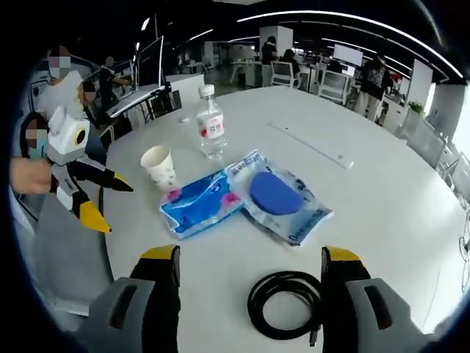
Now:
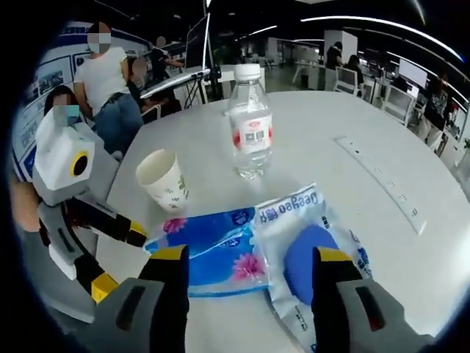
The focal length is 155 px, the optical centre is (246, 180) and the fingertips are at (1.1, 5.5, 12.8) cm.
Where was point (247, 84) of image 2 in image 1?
[207, 97]
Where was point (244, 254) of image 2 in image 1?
[225, 194]
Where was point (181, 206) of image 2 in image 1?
[174, 183]
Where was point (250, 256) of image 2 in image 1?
[229, 193]
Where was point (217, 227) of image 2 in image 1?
[203, 185]
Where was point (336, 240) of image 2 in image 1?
[279, 177]
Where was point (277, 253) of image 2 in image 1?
[245, 189]
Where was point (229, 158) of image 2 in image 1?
[196, 149]
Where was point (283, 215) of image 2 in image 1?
[241, 170]
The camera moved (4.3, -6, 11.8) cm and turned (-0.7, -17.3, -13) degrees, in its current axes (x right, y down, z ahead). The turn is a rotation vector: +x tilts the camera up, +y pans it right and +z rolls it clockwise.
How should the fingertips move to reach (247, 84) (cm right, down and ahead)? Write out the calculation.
Match in image 1: (207, 97)
Lens distortion: too large to triangulate
Depth ≈ 15.6 cm
Right of the camera ≈ 0.1 cm
Down from the camera ≈ -11.2 cm
Offset = (right, down, depth) - fingertips = (0.1, -11.2, 15.6) - (1.1, 5.5, 12.8) = (-1.0, -16.7, 2.8) cm
If I closed now, would that point be between the fingertips? no
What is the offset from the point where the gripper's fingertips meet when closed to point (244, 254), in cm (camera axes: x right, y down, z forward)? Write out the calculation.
Match in image 1: (225, 194)
Lens distortion: too large to triangulate
Depth ≈ 15.1 cm
Right of the camera ≈ -0.3 cm
Down from the camera ≈ 7.9 cm
Offset = (right, down, depth) - fingertips = (-0.3, 7.9, 15.1) - (1.1, 5.5, 12.8) = (-1.4, 2.4, 2.3) cm
If I closed now, would that point be between the fingertips? no
